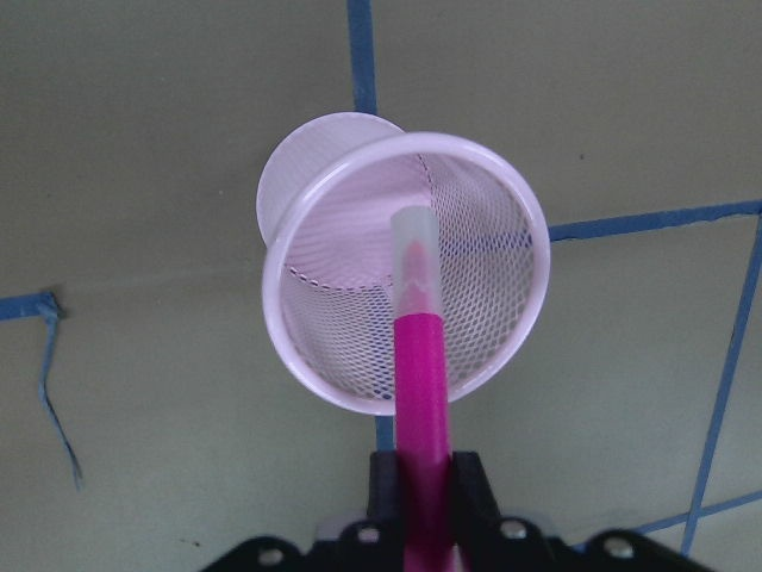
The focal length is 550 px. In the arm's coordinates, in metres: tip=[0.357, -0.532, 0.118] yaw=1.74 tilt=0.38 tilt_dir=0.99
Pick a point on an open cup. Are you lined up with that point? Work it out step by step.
Open cup: pixel (333, 298)
Spot straight below the gripper: (424, 485)
Gap right in the image ~ -0.004 m
Gap up in the image ~ 0.017 m
Image right, in the arm's axes = (cos(yaw), sin(yaw)) = (cos(1.74), sin(1.74)) = (-0.168, 0.986)
Image up, in the arm's axes = (-sin(yaw), cos(yaw)) = (-0.986, -0.168)
Move = gap right * image right + gap up * image up = -0.004 * (-0.168, 0.986) + 0.017 * (-0.986, -0.168) = (-0.016, -0.007) m
Goal = tip + move = (0.357, -0.532) + (-0.016, -0.007) = (0.341, -0.539) m
Length of the move = sqrt((-0.016)**2 + (-0.007)**2) = 0.017 m
Lined up (within 0.02 m)? 0.017 < 0.02, so yes
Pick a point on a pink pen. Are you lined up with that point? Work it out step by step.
Pink pen: pixel (420, 356)
Spot straight below the gripper: (424, 485)
Gap right in the image ~ 0.002 m
Gap up in the image ~ 0.035 m
Image right, in the arm's axes = (cos(yaw), sin(yaw)) = (cos(1.74), sin(1.74)) = (-0.168, 0.986)
Image up, in the arm's axes = (-sin(yaw), cos(yaw)) = (-0.986, -0.168)
Move = gap right * image right + gap up * image up = 0.002 * (-0.168, 0.986) + 0.035 * (-0.986, -0.168) = (-0.035, -0.004) m
Goal = tip + move = (0.357, -0.532) + (-0.035, -0.004) = (0.322, -0.536) m
Length of the move = sqrt((-0.035)**2 + (-0.004)**2) = 0.035 m
Lined up (within 0.02 m)? 0.035 >= 0.02, so no
